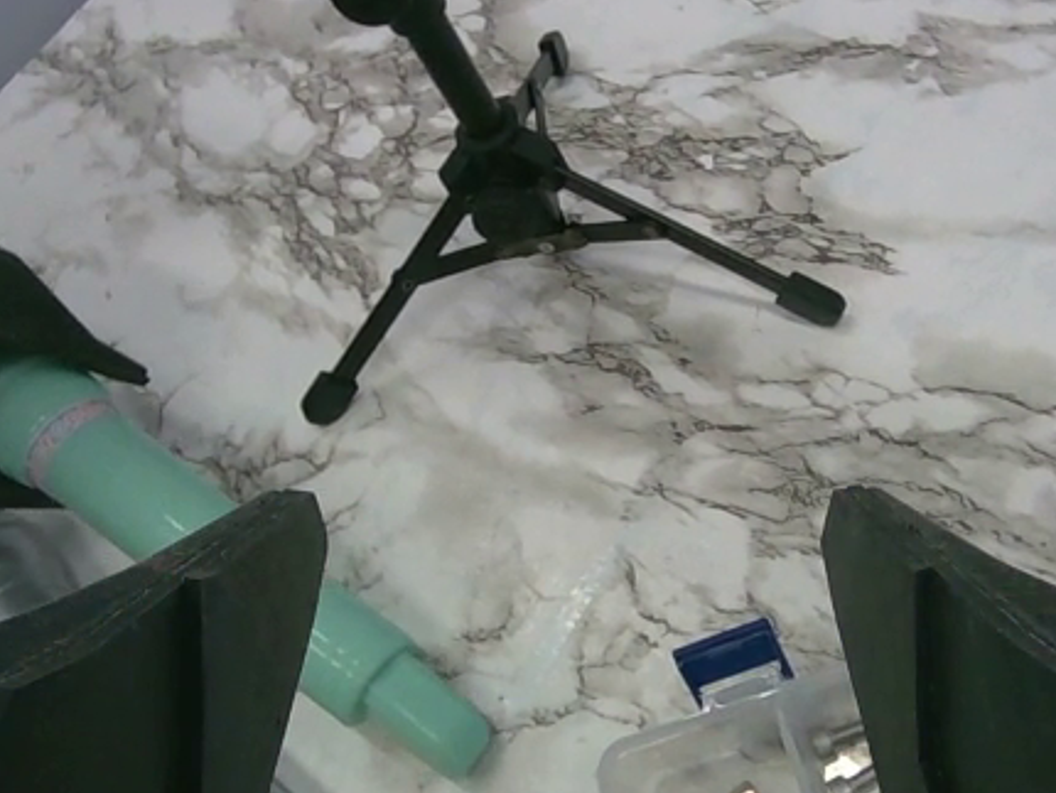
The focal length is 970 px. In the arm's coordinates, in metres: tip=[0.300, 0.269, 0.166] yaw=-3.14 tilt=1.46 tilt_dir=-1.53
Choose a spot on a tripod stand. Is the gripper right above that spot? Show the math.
Tripod stand: at (502, 175)
Spot straight below the gripper: (727, 708)
Error right in the picture ~ -0.056 m
Error up in the picture ~ 0.169 m
Picture right, in the arm's axes = (cos(yaw), sin(yaw)) = (cos(-3.14), sin(-3.14)) = (-1.000, -0.002)
Picture up, in the arm's axes = (-sin(yaw), cos(yaw)) = (0.002, -1.000)
Move = error right * picture right + error up * picture up = -0.056 * (-1.000, -0.002) + 0.169 * (0.002, -1.000) = (0.056, -0.169) m
Target = tip + move = (0.300, 0.269) + (0.056, -0.169) = (0.356, 0.100) m
Length of the move = sqrt(0.056**2 + (-0.169)**2) = 0.178 m
Lined up (within 0.02 m)? 0.178 >= 0.02, so no
